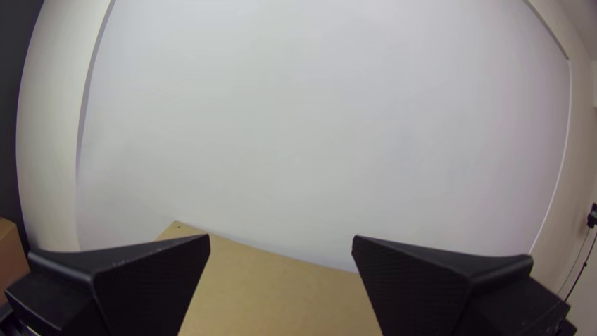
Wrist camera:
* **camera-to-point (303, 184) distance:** 56.9 centimetres.
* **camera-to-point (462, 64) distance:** 51.9 centimetres.
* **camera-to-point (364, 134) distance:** 55.2 centimetres.
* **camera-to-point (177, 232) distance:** 52.8 centimetres.
